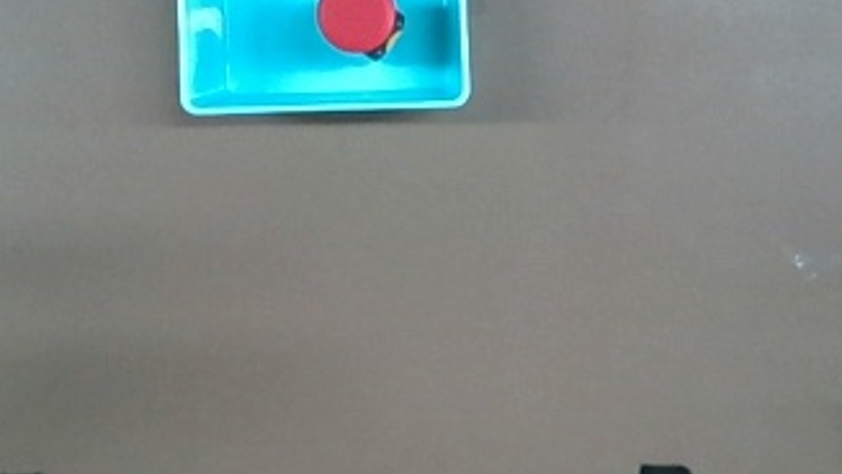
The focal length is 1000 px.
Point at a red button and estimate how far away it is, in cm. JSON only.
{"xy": [356, 3], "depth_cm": 48.5}
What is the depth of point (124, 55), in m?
0.566
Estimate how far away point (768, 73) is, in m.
0.560
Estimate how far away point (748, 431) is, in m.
0.564
